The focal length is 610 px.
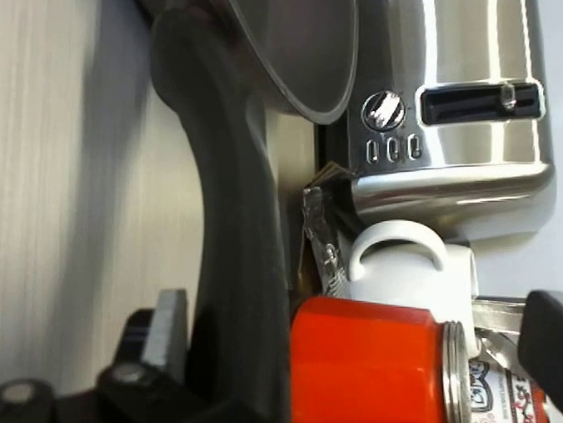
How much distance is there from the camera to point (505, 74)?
0.496m

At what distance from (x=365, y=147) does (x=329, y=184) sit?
0.218 feet

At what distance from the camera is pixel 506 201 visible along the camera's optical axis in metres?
0.511

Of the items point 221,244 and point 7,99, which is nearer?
point 221,244

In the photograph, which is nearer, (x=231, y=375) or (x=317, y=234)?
(x=231, y=375)

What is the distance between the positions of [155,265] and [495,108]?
32.6 cm

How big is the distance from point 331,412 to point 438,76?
0.297 m

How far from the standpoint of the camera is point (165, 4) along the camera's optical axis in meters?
0.248

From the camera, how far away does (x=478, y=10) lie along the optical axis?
0.513 m

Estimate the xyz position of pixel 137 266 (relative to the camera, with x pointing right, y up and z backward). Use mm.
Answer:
(-63, -24, -260)

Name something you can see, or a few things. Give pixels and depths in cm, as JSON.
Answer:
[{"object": "red pot", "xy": [362, 373], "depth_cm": 32.2}]

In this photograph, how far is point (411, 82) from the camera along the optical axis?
0.508m

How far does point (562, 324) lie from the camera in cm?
14.6

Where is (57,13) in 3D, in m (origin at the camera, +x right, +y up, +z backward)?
(-0.084, 0.074, -0.227)

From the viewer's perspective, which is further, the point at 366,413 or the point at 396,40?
the point at 396,40

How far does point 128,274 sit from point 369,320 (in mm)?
146

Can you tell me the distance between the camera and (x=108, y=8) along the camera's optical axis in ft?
0.853

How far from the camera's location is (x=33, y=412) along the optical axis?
0.099 metres
